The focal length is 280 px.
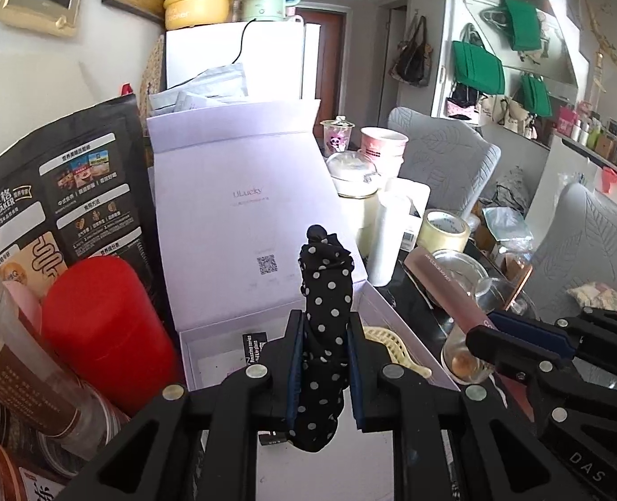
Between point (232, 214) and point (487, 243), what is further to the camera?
point (487, 243)

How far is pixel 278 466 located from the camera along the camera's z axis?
0.631 feet

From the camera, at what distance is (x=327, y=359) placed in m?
0.104

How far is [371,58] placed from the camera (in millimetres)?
2504

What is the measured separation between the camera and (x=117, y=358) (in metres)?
0.152

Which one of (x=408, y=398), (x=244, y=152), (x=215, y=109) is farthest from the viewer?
(x=244, y=152)

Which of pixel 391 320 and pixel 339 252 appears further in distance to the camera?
pixel 391 320

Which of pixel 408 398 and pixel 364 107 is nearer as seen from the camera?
pixel 408 398

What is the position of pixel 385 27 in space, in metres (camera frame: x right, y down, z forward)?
(0.811, -2.451, 2.178)

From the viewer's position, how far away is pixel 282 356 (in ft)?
0.289

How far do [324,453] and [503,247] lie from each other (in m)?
1.660

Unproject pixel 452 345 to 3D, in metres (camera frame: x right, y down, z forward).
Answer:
(0.159, 0.106, 0.261)

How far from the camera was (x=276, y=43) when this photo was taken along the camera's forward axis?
0.693 metres

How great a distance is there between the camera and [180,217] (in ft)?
0.925

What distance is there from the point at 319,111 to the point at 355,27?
1.347 metres

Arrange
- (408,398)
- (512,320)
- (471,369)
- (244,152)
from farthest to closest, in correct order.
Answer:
(244,152) → (471,369) → (512,320) → (408,398)

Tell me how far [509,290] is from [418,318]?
134 mm

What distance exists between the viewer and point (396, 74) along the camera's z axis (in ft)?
5.859

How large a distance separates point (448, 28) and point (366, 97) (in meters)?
1.678

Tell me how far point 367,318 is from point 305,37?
2.888 feet

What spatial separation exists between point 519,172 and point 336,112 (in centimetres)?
264.5

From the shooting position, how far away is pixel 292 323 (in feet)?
0.355

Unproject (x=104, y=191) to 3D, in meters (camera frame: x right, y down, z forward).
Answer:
(-0.200, -0.056, 0.208)
